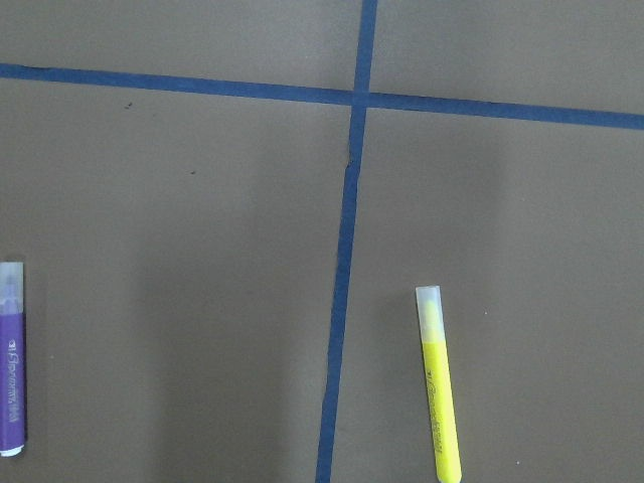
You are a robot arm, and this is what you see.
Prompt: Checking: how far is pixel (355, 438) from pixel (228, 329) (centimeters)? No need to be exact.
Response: About 11 centimeters, straight-line.

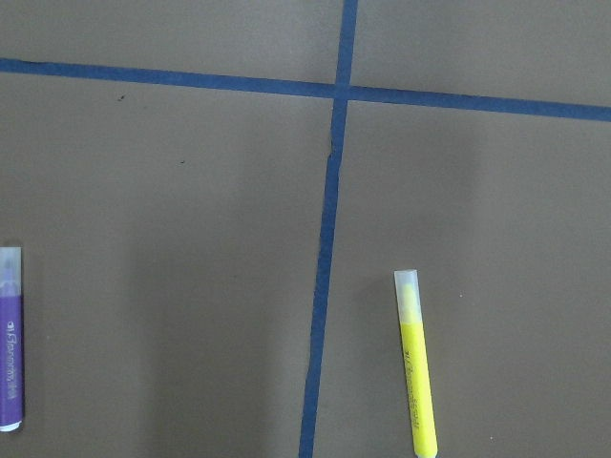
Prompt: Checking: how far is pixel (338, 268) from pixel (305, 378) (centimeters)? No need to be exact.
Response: About 8 centimeters, straight-line.

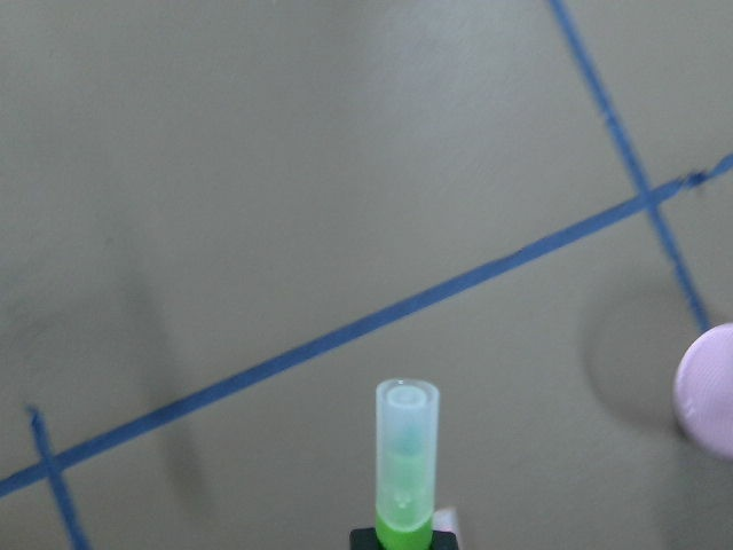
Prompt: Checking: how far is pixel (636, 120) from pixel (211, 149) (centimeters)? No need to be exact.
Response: About 28 centimeters, straight-line.

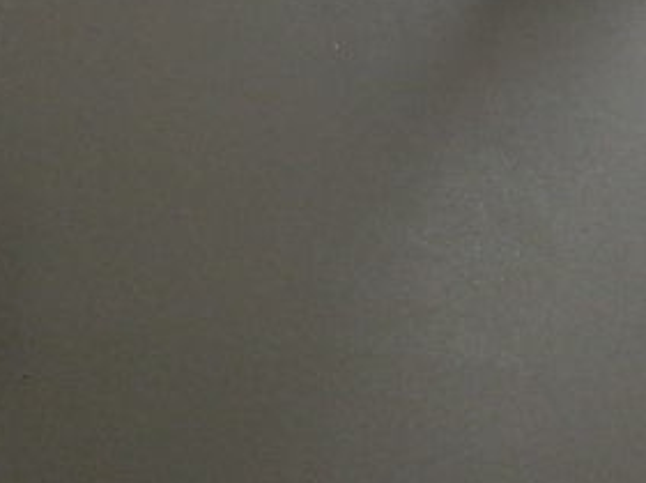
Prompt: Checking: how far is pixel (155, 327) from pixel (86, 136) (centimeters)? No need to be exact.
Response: About 7 centimeters, straight-line.

